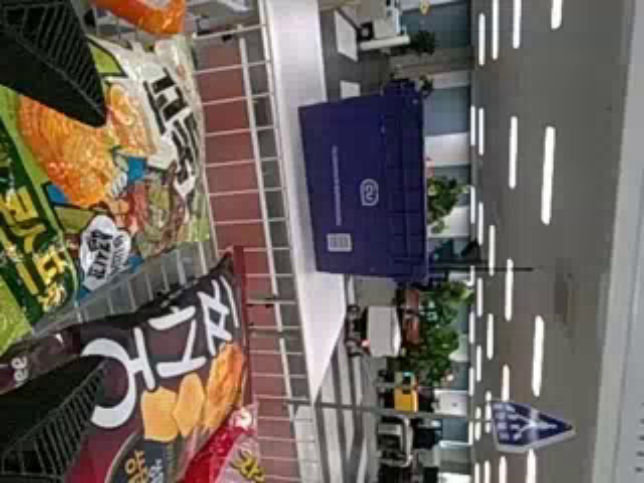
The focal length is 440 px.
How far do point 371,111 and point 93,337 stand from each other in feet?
3.333

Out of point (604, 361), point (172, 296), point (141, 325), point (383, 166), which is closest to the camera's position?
point (141, 325)

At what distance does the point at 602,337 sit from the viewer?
1.186ft

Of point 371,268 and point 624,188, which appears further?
point 371,268

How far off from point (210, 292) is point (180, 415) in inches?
3.43

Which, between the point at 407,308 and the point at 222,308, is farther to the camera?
the point at 407,308

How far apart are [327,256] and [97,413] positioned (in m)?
1.100

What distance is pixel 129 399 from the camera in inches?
9.26

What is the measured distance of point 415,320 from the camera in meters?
10.045

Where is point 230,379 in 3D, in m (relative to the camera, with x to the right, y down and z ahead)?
(-0.073, 0.109, 0.340)

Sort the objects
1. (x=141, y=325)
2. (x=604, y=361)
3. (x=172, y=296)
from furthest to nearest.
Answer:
(x=604, y=361) > (x=172, y=296) > (x=141, y=325)

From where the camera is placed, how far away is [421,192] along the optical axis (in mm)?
1166

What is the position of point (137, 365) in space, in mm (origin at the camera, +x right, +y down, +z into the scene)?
(-106, 71, 242)

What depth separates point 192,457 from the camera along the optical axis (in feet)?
1.018

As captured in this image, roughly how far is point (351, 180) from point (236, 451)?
0.895 meters

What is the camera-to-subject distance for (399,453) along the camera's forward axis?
23.150ft

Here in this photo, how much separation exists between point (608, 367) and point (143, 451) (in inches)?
13.77

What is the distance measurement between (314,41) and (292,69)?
25.5 centimetres

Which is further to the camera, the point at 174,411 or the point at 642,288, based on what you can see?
the point at 642,288

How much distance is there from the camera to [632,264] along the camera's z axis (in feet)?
1.111

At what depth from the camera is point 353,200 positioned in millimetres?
1230

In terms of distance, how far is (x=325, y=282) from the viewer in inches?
55.85

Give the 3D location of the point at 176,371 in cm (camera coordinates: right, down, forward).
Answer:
(-9.4, 8.4, 27.3)
